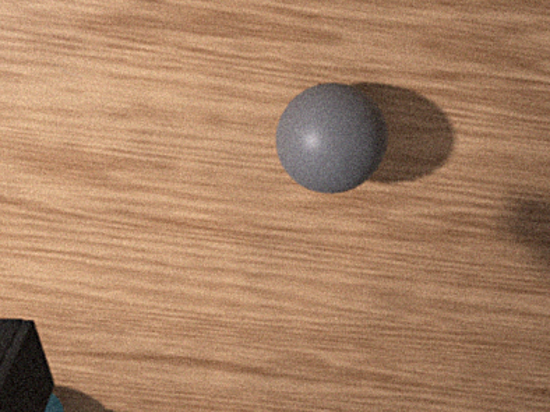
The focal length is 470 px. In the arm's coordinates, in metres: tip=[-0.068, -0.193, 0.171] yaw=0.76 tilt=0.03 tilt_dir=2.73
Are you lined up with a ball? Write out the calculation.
Ball: at (331, 137)
Going straight down, the gripper lands at: (270, 103)
Gap right in the picture ≈ 0.020 m
Gap up in the picture ≈ 0.001 m
Picture right, in the arm's axes = (cos(yaw), sin(yaw)) = (cos(0.76), sin(0.76)) = (0.725, 0.689)
Picture up, in the arm's axes = (-sin(yaw), cos(yaw)) = (-0.689, 0.725)
Move = gap right × picture right + gap up × picture up = 0.020 × (0.725, 0.689) + 0.001 × (-0.689, 0.725) = (0.014, 0.015) m
Target = tip + move = (-0.068, -0.193) + (0.014, 0.015) = (-0.054, -0.178) m
Length of the move = √(0.014² + 0.015²) = 0.021 m
Lined up (within 0.02 m)? 0.021 ≥ 0.02, so no
